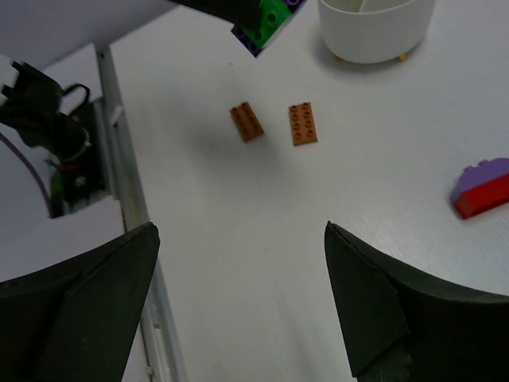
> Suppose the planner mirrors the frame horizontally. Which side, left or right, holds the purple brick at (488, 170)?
left
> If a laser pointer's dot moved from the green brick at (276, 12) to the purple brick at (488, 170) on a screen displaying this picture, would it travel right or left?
right
